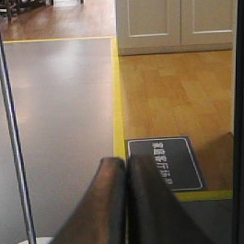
Operator: Is it more than 100 cm from the camera to the black floor mat at pixel (164, 162)?
Robot: yes
Operator: Check whether the distance from the camera to point (192, 28) exceeds 200 cm.
Robot: yes
Operator: Could you estimate how far point (104, 105) is from the camera (cm)? A rough figure will do.
Robot: 259 cm
Operator: Could you estimate how far point (242, 131) is from the camera (cm)? A rough figure will do.
Robot: 75 cm
Operator: What's the distance from my viewpoint to point (87, 88) (cm)? A rough figure will do.
Robot: 286 cm
Operator: I need to know which is nearer the camera, point (111, 82) or point (128, 127).
Robot: point (128, 127)
